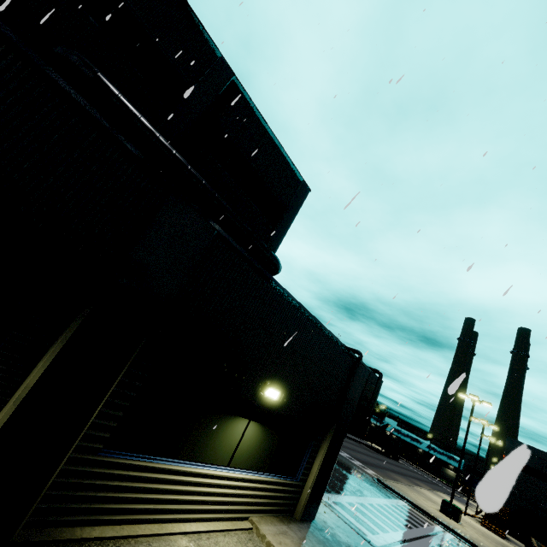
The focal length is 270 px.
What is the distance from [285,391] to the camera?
23.5ft

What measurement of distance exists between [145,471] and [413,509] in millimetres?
23221

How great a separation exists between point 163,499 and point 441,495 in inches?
1895

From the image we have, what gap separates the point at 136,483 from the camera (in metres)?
4.67

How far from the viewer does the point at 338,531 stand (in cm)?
860

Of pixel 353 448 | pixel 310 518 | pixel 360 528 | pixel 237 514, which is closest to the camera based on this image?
pixel 237 514

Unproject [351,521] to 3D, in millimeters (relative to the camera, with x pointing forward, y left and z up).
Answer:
(10852, -3103, -9851)

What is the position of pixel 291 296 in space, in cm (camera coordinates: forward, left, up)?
(649, -42, -54)

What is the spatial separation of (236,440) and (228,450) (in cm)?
25

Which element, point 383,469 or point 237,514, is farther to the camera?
point 383,469

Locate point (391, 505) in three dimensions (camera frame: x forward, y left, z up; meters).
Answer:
(17.20, -7.45, -14.60)

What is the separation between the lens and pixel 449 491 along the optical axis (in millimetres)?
55406

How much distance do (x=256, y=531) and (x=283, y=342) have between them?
174 inches

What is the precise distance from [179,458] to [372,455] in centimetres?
4961

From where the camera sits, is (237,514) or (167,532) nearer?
(167,532)

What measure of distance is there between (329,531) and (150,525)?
6.11 metres

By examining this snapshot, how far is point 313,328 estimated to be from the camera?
7.68m

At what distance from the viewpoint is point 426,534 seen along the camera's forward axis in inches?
584

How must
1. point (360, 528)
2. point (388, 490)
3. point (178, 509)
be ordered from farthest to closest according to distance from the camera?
point (388, 490) > point (360, 528) > point (178, 509)

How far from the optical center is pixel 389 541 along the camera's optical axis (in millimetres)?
10945

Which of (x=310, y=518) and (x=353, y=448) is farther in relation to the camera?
(x=353, y=448)

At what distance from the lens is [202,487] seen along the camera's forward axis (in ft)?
18.5

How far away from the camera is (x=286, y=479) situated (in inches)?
301
